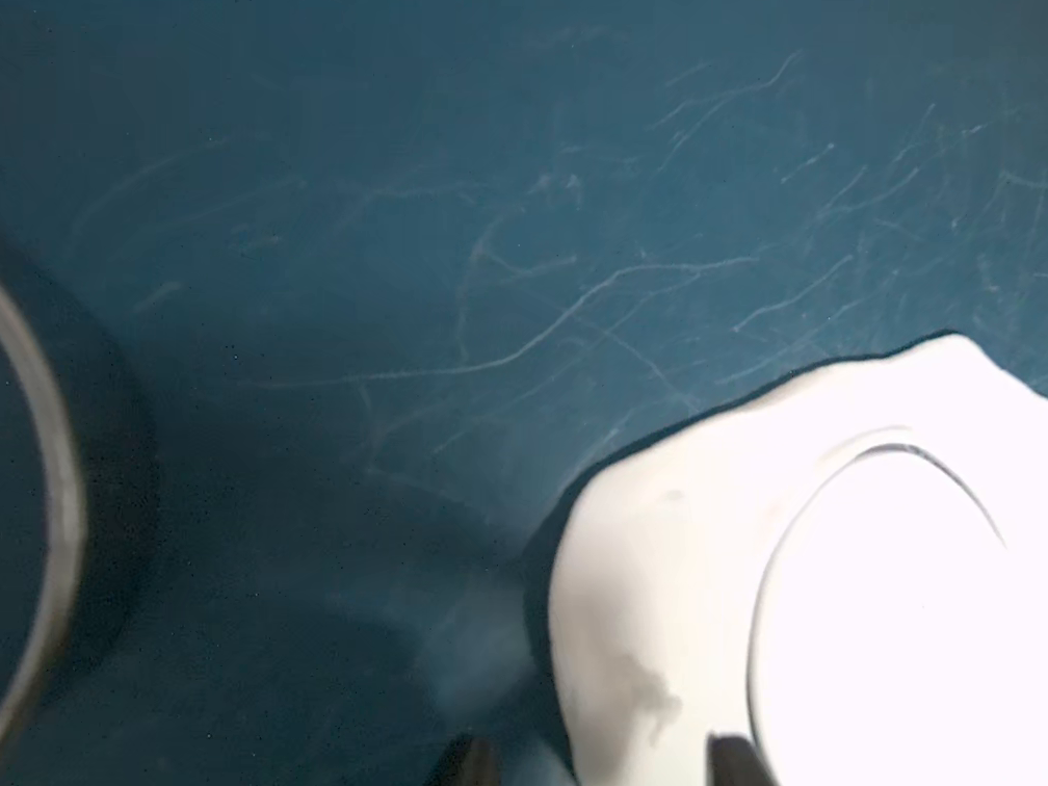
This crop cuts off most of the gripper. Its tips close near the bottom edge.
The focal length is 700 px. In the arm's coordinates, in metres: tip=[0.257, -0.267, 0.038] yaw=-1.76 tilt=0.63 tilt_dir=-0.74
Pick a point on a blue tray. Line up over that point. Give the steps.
Blue tray: at (472, 150)
Where the gripper would land: (564, 701)
Gap right in the image ≈ -0.016 m
Gap up in the image ≈ 0.084 m
Image right, in the arm's axes = (cos(yaw), sin(yaw)) = (cos(-1.76), sin(-1.76)) = (-0.188, -0.982)
Image up, in the arm's axes = (-sin(yaw), cos(yaw)) = (0.982, -0.188)
Move = gap right · image right + gap up · image up = -0.016 · (-0.188, -0.982) + 0.084 · (0.982, -0.188) = (0.085, 0.000) m
Target = tip + move = (0.257, -0.267) + (0.085, 0.000) = (0.342, -0.267) m
Length of the move = √(0.085² + 0.000²) = 0.085 m
Lined up before the move (within 0.02 m)? 0.085 ≥ 0.02, so no
